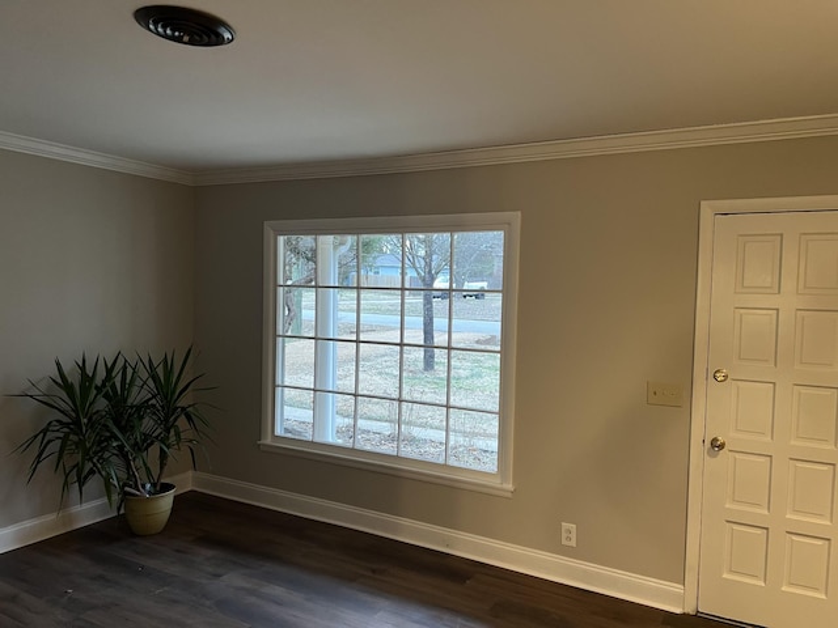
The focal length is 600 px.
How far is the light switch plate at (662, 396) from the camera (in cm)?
293.6
